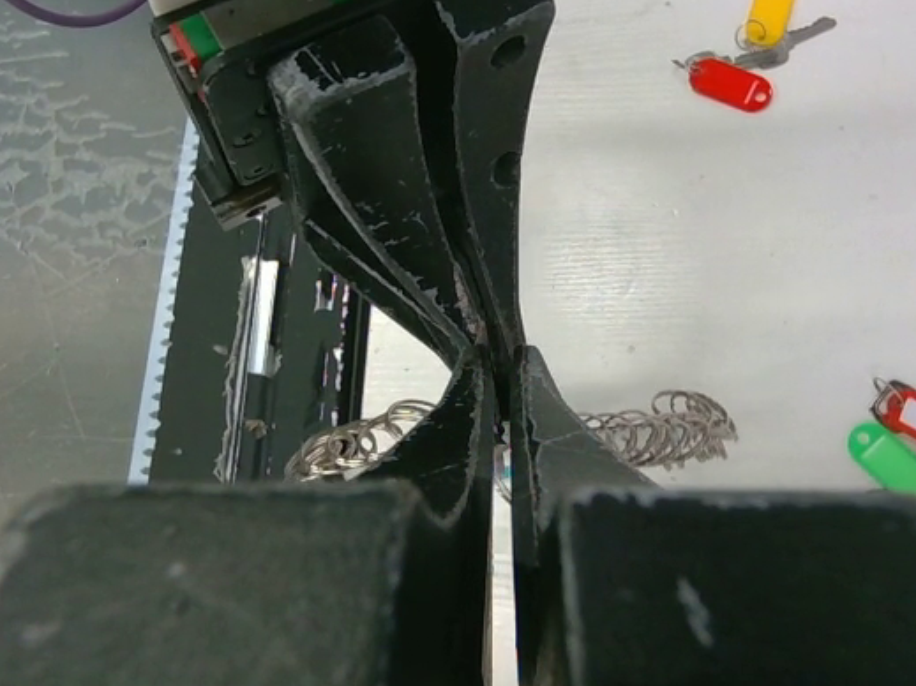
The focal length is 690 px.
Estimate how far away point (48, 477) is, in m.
0.411
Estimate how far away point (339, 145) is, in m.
0.115
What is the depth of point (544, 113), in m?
0.418
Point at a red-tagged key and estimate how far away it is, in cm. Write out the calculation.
Position in the image: (717, 80)
Opposite edges: (690, 68), (770, 101)
Size in the image = √((770 - 690)² + (101 - 68)²) = 87 px
Actual size ≈ 5.0 cm
Depth = focal length · actual size / size in the image = 690 · 5.0 / 87 = 39.7 cm
